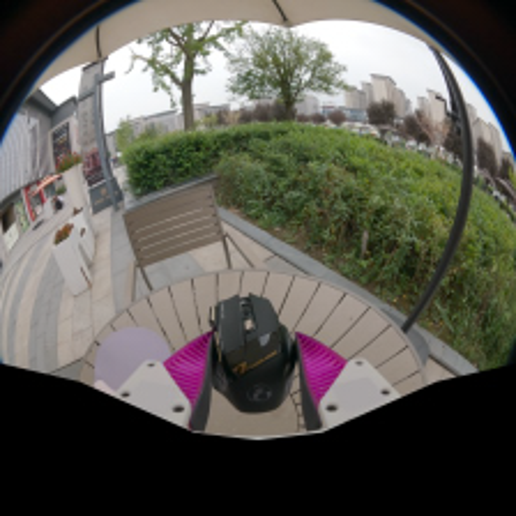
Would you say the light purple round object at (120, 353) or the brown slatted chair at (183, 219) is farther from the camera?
the brown slatted chair
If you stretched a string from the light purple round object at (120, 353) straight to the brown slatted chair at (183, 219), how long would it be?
72.8 cm
